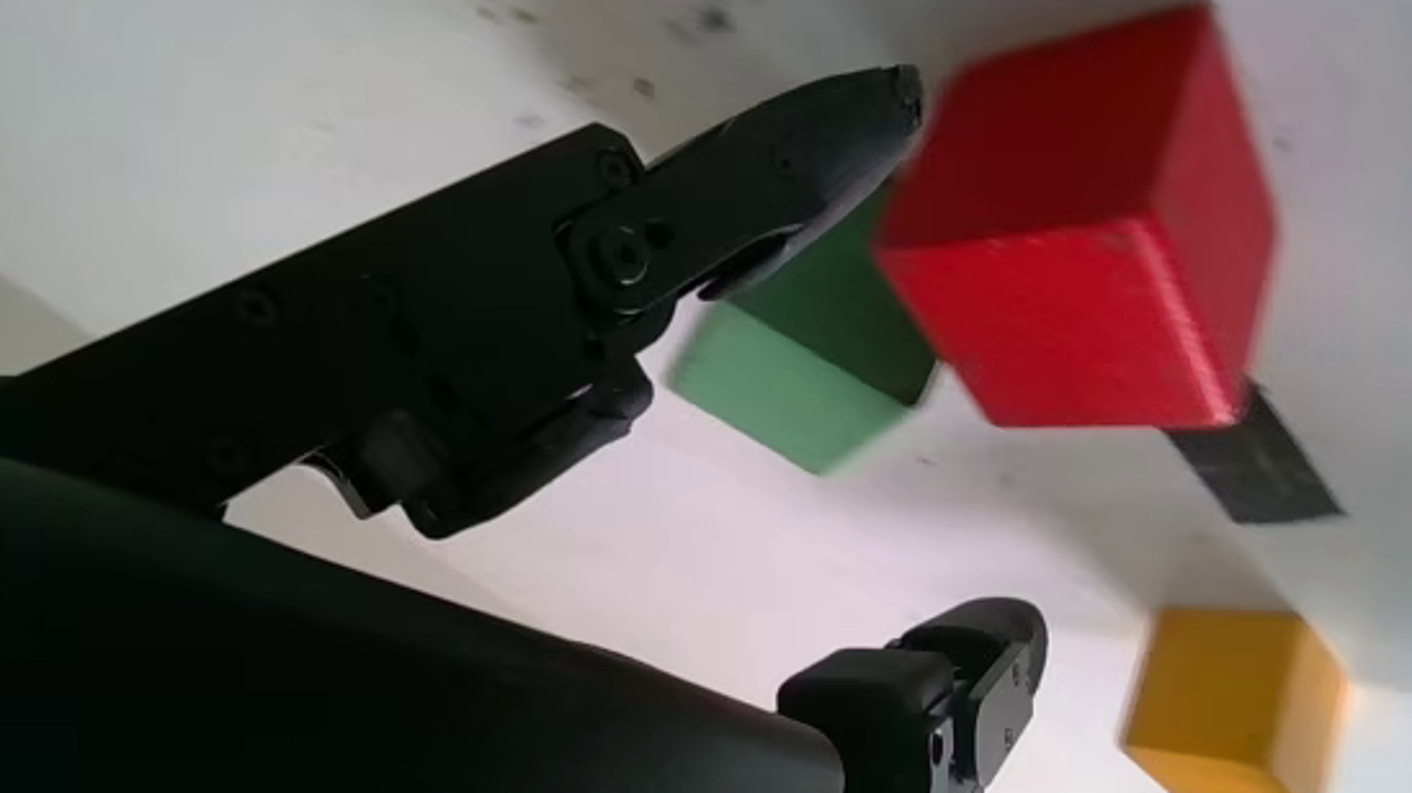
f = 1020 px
- Between the yellow block @ (x=1238, y=706) and the green block @ (x=807, y=364), how far is it in mm? No need to be exact.
- 181 millimetres
- For a 30 millimetres opening, is the red block @ (x=1078, y=235) narrow enough?
- no
- Which has more distance from the camera: the yellow block @ (x=1238, y=706) or the green block @ (x=807, y=364)?
- the yellow block
